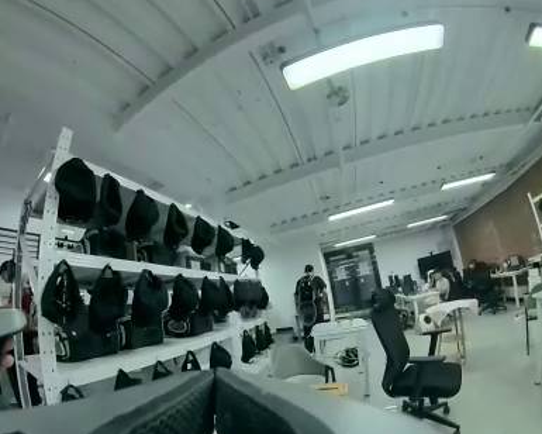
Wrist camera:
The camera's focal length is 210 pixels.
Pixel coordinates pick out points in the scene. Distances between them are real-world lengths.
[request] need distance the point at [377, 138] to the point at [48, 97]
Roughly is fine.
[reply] around 11 feet
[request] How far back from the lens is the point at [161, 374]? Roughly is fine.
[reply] around 2 feet
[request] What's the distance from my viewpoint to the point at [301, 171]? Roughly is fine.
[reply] around 10 feet
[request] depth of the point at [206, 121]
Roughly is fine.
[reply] around 6 feet
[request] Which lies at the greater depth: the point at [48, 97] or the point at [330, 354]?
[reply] the point at [330, 354]
